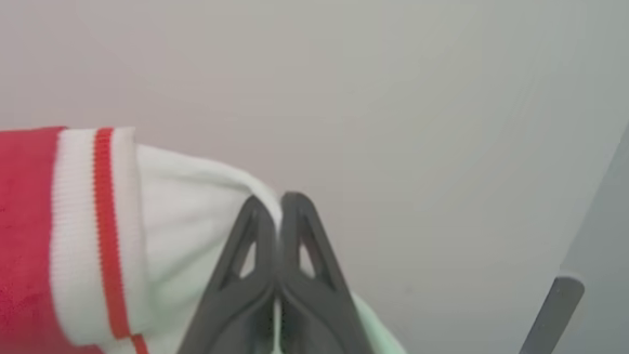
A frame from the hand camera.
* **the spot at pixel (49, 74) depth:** 0.306 m
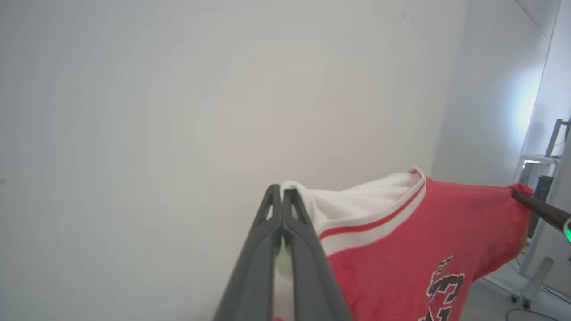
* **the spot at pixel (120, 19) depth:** 0.243 m
